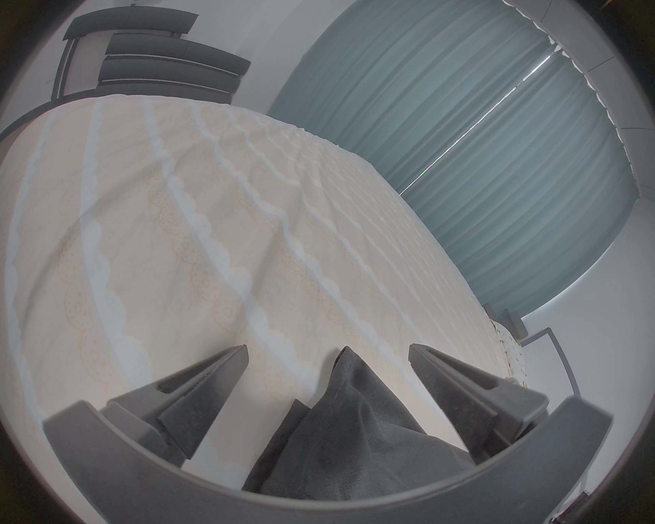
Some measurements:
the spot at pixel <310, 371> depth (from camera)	11.1 cm
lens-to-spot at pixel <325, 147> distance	55.1 cm
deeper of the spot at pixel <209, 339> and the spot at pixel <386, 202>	the spot at pixel <386, 202>
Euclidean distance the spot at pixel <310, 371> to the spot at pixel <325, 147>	64.9 cm
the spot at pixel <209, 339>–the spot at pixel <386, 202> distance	61.3 cm
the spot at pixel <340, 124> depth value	134.1 cm
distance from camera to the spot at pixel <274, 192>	20.4 cm
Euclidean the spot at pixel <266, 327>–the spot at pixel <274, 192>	16.0 cm
